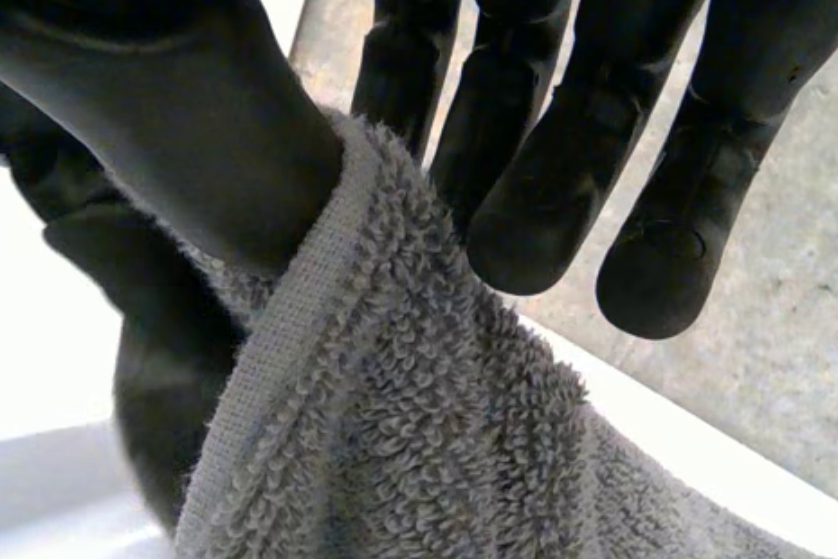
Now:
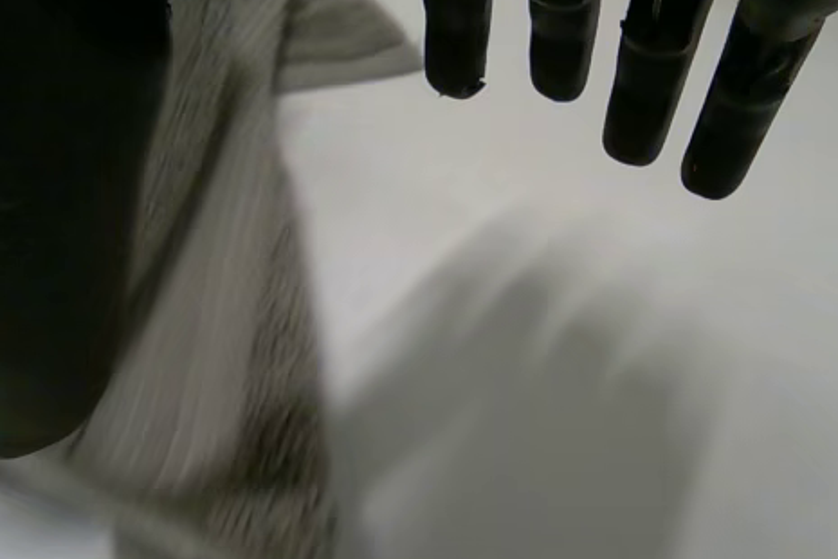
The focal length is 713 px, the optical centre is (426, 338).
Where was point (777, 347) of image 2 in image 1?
out of view
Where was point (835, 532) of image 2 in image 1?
out of view
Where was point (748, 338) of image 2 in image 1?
out of view
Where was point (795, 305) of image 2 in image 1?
out of view
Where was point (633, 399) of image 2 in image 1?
out of view
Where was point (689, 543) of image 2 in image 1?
out of view
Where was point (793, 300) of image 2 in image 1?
out of view
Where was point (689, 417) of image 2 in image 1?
out of view
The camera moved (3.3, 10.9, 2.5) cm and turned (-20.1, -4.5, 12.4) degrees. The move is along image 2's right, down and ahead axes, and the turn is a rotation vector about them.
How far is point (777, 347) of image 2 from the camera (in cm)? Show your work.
Same point in image 1: out of view, so can't triangulate
Depth ≈ 33.9 cm
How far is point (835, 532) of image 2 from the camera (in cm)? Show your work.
Same point in image 1: out of view, so can't triangulate
Depth ≈ 28.6 cm
